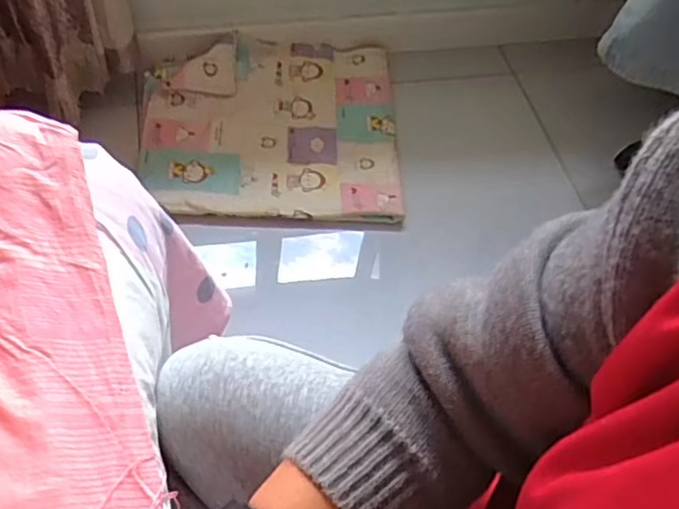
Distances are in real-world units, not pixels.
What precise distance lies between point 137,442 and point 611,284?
0.995 ft

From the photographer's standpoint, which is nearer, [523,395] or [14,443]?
[523,395]

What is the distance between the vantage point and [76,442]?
37.5cm

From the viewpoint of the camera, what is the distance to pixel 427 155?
1323mm

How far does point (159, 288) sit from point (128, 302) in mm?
55

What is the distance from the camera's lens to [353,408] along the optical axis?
343 mm

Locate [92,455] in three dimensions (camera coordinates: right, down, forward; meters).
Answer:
(-0.158, 0.128, 0.378)

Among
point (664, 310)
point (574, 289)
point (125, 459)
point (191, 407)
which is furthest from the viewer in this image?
point (191, 407)

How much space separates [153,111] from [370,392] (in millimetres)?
1012

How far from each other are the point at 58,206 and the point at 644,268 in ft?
1.286

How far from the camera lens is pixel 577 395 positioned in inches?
11.36

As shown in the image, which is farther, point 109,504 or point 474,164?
point 474,164

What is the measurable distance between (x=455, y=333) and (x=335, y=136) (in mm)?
930

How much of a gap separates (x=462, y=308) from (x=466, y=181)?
1.017m

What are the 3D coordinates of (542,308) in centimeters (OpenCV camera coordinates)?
(9.0, 2.5, 29.7)

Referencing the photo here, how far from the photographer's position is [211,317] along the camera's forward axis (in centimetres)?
69.7

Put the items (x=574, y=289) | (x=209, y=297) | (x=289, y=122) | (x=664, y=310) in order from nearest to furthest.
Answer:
(x=664, y=310), (x=574, y=289), (x=209, y=297), (x=289, y=122)

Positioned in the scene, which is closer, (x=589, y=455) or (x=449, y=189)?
(x=589, y=455)

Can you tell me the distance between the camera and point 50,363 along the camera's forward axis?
39.6cm

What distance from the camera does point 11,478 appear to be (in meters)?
0.345

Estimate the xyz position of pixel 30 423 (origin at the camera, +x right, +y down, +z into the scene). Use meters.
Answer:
(-0.193, 0.105, 0.365)

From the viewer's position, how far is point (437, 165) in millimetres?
1286

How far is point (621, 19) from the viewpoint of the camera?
1.044 meters
